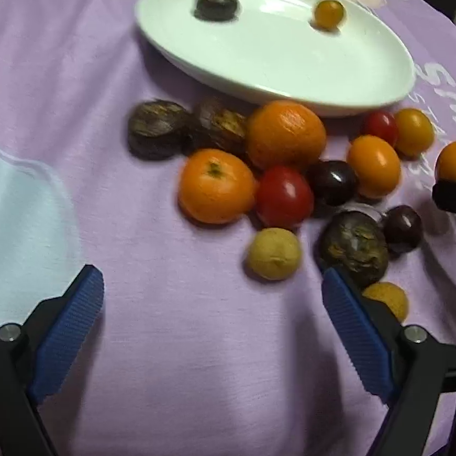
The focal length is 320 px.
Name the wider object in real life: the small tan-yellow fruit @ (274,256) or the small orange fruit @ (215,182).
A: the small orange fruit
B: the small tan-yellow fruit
A
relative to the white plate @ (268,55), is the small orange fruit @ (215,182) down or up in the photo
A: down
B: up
A
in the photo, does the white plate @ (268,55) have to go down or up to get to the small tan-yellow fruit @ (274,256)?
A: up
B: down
B
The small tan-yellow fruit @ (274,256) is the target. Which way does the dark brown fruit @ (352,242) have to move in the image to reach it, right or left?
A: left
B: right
A
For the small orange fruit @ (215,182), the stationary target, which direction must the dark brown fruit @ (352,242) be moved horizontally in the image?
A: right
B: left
B
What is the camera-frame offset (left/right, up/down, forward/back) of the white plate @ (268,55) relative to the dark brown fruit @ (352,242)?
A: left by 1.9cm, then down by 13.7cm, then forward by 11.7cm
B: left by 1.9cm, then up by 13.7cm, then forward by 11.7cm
B
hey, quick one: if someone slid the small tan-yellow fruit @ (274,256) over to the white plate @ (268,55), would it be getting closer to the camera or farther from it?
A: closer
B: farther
B
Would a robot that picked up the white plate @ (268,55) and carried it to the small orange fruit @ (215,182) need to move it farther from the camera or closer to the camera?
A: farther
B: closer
B
